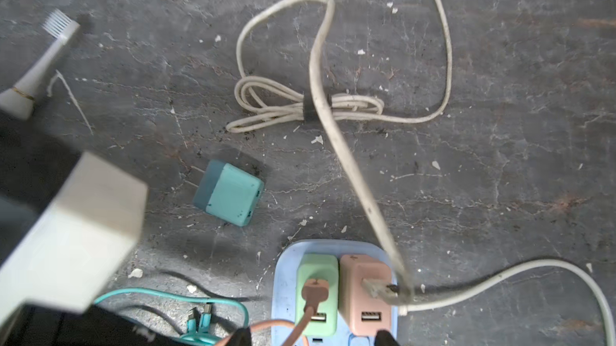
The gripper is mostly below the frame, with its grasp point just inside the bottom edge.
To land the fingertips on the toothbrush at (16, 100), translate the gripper 27.1 cm left, 5.4 cm up and 17.9 cm forward.
